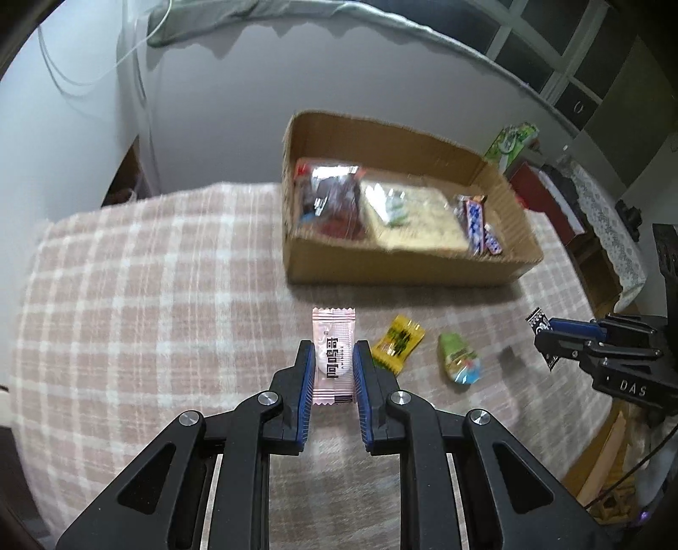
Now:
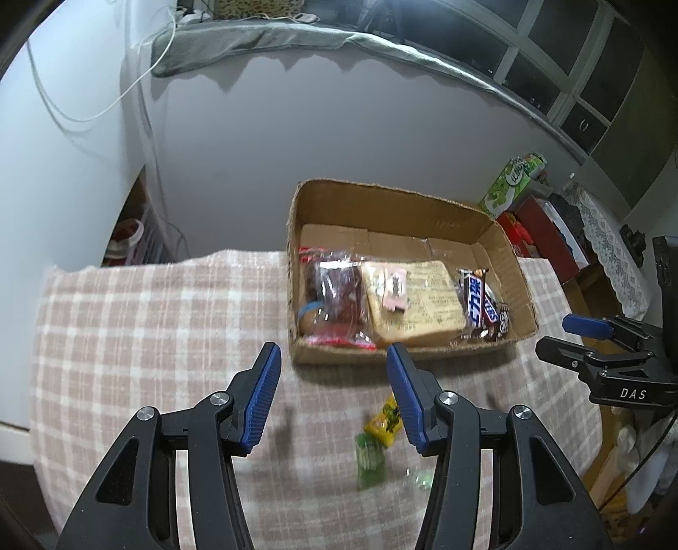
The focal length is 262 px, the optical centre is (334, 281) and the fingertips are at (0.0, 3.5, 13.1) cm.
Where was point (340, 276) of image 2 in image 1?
[336, 180]
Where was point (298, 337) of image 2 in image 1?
[292, 230]
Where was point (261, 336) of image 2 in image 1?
[253, 255]
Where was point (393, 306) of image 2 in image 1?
[392, 218]
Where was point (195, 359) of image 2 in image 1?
[182, 281]
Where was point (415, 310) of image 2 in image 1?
[415, 224]
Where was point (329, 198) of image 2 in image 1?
[323, 129]
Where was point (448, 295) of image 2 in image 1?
[448, 215]
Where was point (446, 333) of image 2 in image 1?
[448, 249]
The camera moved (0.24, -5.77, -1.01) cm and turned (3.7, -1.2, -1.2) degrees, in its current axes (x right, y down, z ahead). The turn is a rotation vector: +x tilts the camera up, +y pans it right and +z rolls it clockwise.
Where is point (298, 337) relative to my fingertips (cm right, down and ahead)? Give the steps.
Match in image 1: (292, 230)
Lens distortion: small
With the camera's turn undone = (292, 230) rotated by (-3.7, 1.2, 1.2) degrees = (299, 247)
Shift in y = 247 - 337 = -90 px
Pixels from centre = 247 - 281 = -34 px
Depth = (focal length * move down - pixels from centre * move ahead) / shift = (262 * (-5.77) - (-34) * (-1.01)) / (-90) = (-1511.74 - 34.34) / (-90) = -1546.08 / (-90) = 17.2 cm
Right of the camera: about -2.4 cm
Down from the camera: about 3.8 cm
Offset = (right, down, depth) - fingertips = (-2.4, 3.8, 17.2) - (0.0, 3.5, 13.1) = (-2.4, 0.3, 4.1) cm
Would closing now pinch that exact spot? no
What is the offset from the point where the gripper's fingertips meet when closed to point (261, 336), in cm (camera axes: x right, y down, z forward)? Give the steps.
Match in image 1: (253, 255)
Lens distortion: small
With the camera's turn undone = (253, 255) rotated by (-3.7, 1.2, 1.2) degrees = (260, 270)
Shift in y = 270 - 336 = -66 px
Pixels from centre = 270 - 281 = -11 px
Depth = (focal length * move down - pixels from centre * move ahead) / shift = (262 * (-5.77) - (-11) * (-1.01)) / (-66) = (-1511.74 - 11.11) / (-66) = -1522.85 / (-66) = 23.1 cm
Right of the camera: about -6.7 cm
Down from the camera: about 5.1 cm
Offset = (right, down, depth) - fingertips = (-6.7, 5.1, 23.1) - (0.0, 3.5, 13.1) = (-6.7, 1.6, 10.0) cm
Would closing now pinch that exact spot? no
